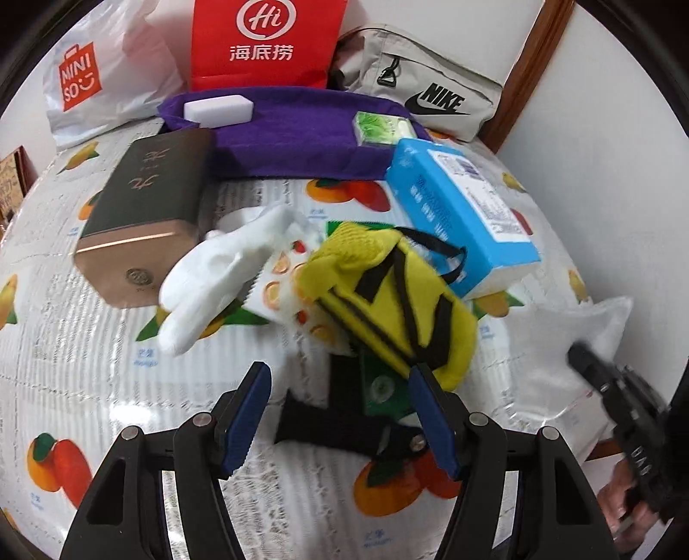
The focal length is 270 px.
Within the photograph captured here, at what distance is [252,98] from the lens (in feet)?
0.934

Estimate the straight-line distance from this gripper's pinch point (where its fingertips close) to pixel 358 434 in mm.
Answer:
43

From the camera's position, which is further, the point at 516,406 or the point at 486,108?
the point at 486,108

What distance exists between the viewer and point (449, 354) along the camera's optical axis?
0.133m

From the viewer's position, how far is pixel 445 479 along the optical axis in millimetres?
132

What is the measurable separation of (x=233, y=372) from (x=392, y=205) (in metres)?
0.205

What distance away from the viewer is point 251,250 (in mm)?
122

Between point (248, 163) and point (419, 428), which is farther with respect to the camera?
point (248, 163)

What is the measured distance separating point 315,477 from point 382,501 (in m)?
0.043

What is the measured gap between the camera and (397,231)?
0.151 m

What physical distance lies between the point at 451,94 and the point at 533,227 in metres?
0.280

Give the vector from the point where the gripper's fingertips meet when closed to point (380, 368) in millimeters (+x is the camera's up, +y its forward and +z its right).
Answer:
(-5, 18, 23)

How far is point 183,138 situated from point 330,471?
0.240m

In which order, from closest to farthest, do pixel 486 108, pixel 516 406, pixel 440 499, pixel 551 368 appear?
pixel 440 499
pixel 516 406
pixel 551 368
pixel 486 108

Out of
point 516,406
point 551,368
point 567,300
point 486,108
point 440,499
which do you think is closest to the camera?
point 440,499

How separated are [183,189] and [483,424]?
0.564 feet

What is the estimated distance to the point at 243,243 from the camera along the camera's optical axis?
12.1 centimetres

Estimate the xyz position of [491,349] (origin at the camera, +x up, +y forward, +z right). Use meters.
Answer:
(-0.041, 0.189, 0.123)

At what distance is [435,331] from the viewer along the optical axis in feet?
0.455

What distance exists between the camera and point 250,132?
0.848 feet

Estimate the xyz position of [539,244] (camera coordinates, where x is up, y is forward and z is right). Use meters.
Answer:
(0.081, 0.305, 0.295)

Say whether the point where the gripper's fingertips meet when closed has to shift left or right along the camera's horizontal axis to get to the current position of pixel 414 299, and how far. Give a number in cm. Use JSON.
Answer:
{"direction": "right", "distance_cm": 4.1}

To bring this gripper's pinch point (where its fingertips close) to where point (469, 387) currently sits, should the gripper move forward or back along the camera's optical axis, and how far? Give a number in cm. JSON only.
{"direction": "forward", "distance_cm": 3.8}

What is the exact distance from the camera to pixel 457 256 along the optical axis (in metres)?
0.184

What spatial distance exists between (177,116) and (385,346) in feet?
1.123

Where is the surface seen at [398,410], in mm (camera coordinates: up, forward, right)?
(-68, 149, 35)

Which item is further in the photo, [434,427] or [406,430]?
[406,430]
